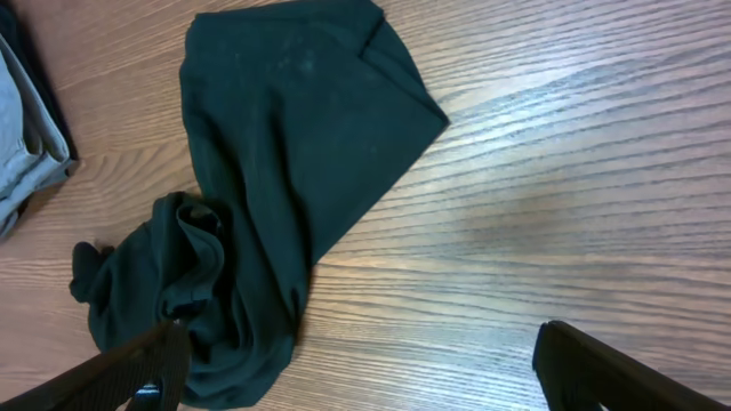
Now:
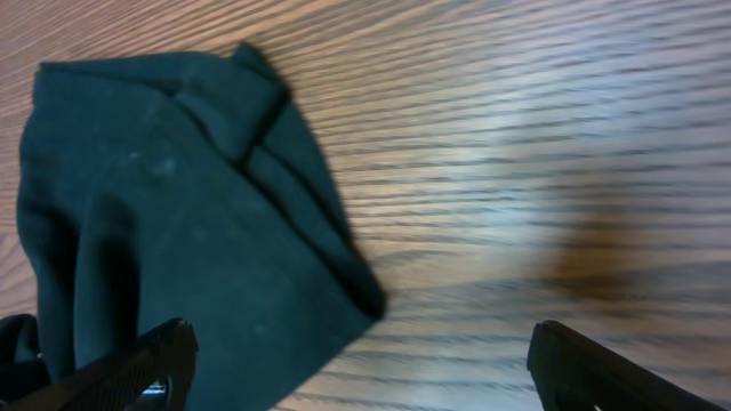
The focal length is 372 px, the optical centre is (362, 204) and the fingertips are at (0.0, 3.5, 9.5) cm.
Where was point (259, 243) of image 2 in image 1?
[374, 99]
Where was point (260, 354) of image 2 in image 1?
[374, 164]
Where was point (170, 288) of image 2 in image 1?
[313, 134]
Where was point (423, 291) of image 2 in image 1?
[466, 110]
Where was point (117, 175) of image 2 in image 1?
[277, 72]
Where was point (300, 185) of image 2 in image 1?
[397, 64]
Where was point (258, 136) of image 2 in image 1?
[368, 40]
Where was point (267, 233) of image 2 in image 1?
[379, 92]
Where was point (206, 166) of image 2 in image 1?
[336, 60]
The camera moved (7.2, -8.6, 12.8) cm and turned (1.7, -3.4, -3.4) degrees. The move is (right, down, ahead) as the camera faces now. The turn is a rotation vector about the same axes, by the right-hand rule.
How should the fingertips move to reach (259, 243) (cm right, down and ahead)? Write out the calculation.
Match in image 1: (374, 99)
Lens distortion: small
Corrected for the turn = (374, 99) rotated by (-1.7, 3.4, 3.4) degrees = (402, 112)
Shift in x = 402 - 259 = 143 px
Pixels from centre = 402 - 362 = 40 px
Depth = (focal length * move right - pixels from centre * move ahead) / shift = (372 * 7.2 - 40 * 12.8) / 143 = (2678.4 - 512) / 143 = 2166.4 / 143 = 15.1 cm
Right of the camera = (x - centre x) * depth / focal length = (259 - 362) * 15.1 / 372 = -4.2 cm
Down from the camera = (y - centre y) * depth / focal length = (243 - 204) * 15.1 / 372 = 1.6 cm
Offset = (right, down, depth) - fingertips = (-4.2, 1.6, 15.1) - (0.0, 3.5, 9.5) = (-4.2, -1.9, 5.6) cm
If I closed now, would that point be between the fingertips? no
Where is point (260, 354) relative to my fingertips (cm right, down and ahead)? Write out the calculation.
Match in image 1: (374, 164)
Lens distortion: small
Corrected for the turn = (374, 164) rotated by (-1.7, 3.4, 3.4) degrees = (398, 176)
Shift in y = 176 - 354 = -178 px
Pixels from centre = 176 - 204 = -28 px
Depth = (focal length * move down - pixels from centre * move ahead) / shift = (372 * (-8.6) - (-28) * 12.8) / (-178) = (-3199.2 - (-358.4)) / (-178) = -2840.8 / (-178) = 16.0 cm
Right of the camera = (x - centre x) * depth / focal length = (260 - 362) * 16.0 / 372 = -4.4 cm
Down from the camera = (y - centre y) * depth / focal length = (354 - 204) * 16.0 / 372 = 6.5 cm
Offset = (right, down, depth) - fingertips = (-4.4, 6.5, 16.0) - (0.0, 3.5, 9.5) = (-4.4, 3.0, 6.5) cm
If I closed now, would that point be between the fingertips? no
